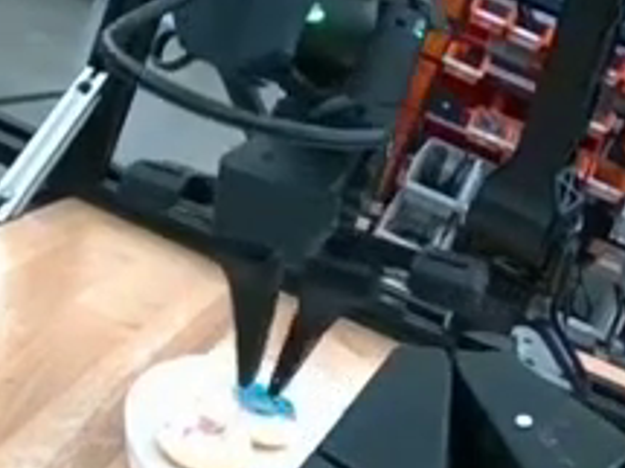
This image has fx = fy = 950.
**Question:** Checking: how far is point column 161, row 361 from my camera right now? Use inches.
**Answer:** It's about 22.4 in away.

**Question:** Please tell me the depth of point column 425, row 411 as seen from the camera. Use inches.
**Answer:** 3.2 in or so.

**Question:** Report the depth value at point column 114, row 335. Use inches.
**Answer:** Its depth is about 22.6 in.

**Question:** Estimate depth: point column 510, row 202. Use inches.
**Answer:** It's about 28.0 in away.

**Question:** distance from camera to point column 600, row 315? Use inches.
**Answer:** Maybe 88.9 in.

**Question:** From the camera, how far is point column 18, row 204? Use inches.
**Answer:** Depth: 27.0 in.

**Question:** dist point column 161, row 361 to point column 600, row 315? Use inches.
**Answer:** Estimated: 73.6 in.

